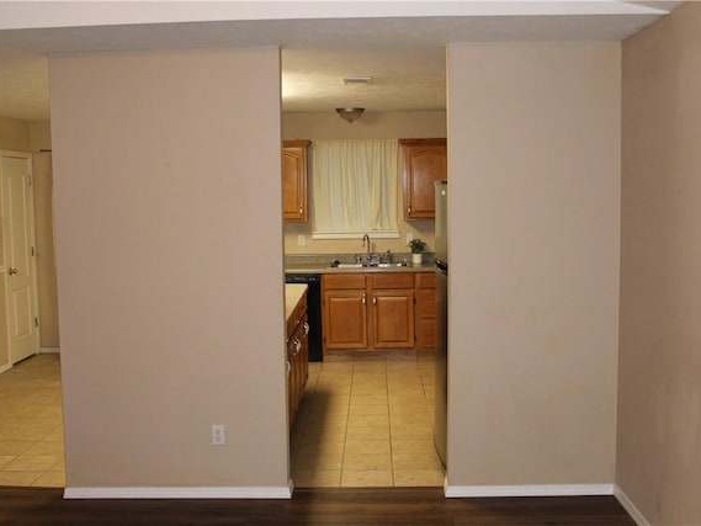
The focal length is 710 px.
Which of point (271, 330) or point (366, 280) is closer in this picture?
point (271, 330)

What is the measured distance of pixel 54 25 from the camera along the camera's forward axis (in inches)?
122

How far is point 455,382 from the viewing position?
3.69 m

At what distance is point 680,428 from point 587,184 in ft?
4.14

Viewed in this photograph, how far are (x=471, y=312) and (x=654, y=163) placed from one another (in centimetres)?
112

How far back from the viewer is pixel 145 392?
376cm

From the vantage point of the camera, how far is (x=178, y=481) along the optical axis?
3783 millimetres

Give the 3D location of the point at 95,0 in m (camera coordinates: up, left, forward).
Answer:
(1.13, 1.10, 3.07)

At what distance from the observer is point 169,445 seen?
3.77 metres

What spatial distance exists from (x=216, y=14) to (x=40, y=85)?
2.18 meters

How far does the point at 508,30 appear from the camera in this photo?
10.7ft

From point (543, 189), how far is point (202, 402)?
2.08 m

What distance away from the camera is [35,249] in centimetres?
713

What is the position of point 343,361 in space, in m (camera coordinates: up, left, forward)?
(-0.95, 0.07, 6.89)

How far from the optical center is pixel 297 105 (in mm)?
6205

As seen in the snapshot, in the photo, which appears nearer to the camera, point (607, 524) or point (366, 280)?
point (607, 524)

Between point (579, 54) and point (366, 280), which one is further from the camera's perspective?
point (366, 280)

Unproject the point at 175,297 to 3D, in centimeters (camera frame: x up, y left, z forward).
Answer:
(-18, 91, 370)

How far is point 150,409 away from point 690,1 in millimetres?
3143

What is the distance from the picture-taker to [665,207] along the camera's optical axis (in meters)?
3.04

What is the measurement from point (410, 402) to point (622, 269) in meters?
2.37
